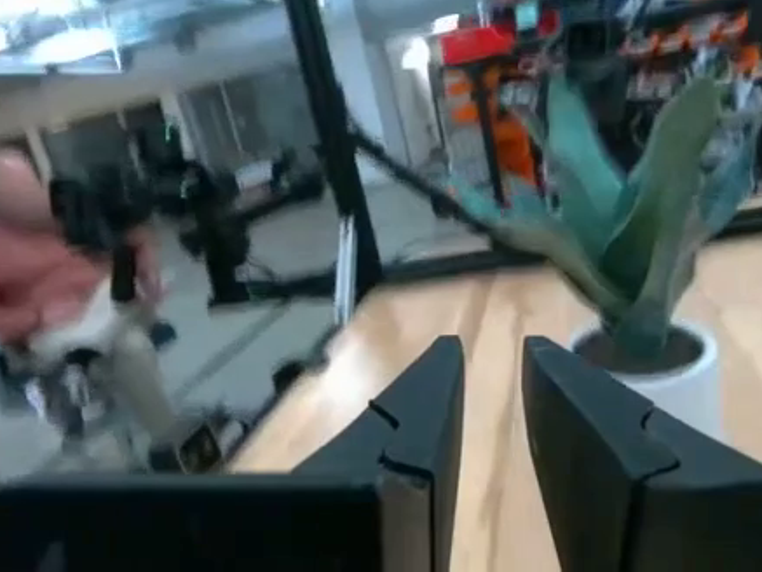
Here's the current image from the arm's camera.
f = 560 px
Looking at the image, how far left or right of the fingertips is the plant pot at pixel [680, 388], in centimetres?
Answer:
Right by 13.0 cm
Homework: in the wrist camera image, how far above or below the gripper axis is the plant pot at pixel [680, 388], in centimetres?
Answer:
Down by 12.3 cm
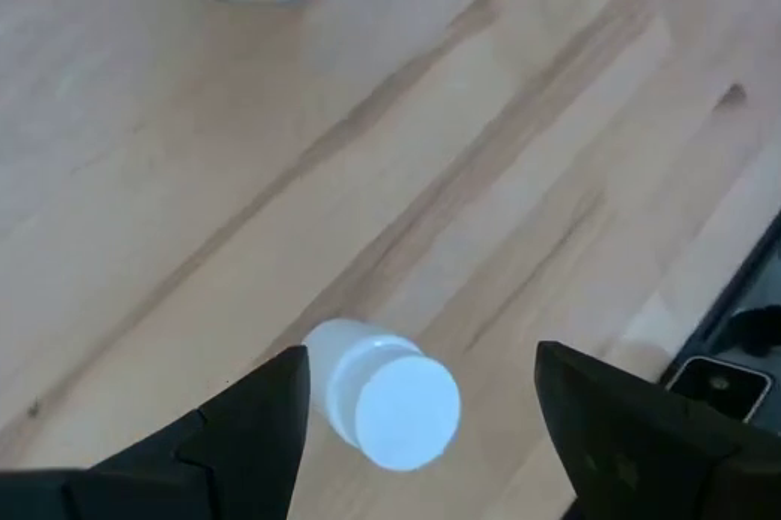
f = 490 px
Homework: in the wrist camera image, how far above or below the gripper axis is the round cap at pixel [409, 401], in centimetres?
Answer:
Down by 2.9 cm
